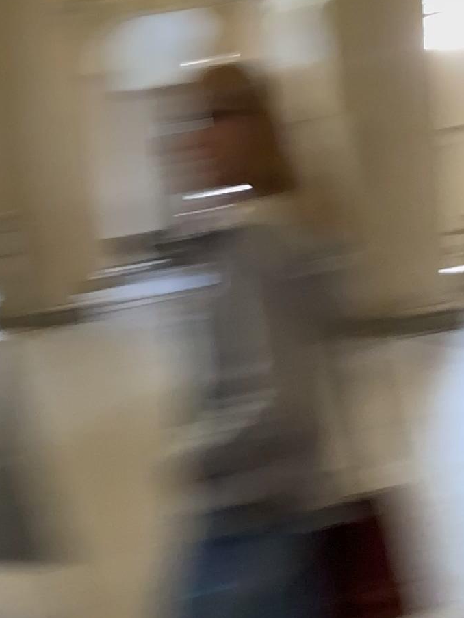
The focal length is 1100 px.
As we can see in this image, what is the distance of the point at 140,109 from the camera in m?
1.96

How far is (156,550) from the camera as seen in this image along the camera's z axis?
185 centimetres

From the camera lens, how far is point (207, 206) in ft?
5.97

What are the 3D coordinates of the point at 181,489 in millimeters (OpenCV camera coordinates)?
(-81, 291, 1793)

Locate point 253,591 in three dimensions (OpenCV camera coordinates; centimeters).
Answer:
(4, 50, 195)

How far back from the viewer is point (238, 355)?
5.62 ft

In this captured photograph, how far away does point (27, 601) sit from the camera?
159 inches

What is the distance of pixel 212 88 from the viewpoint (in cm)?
190

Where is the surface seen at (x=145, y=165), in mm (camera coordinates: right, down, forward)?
(-149, -251, 1944)

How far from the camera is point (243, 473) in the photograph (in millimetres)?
1802

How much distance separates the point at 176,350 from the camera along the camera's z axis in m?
1.74

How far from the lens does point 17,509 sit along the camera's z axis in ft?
14.1
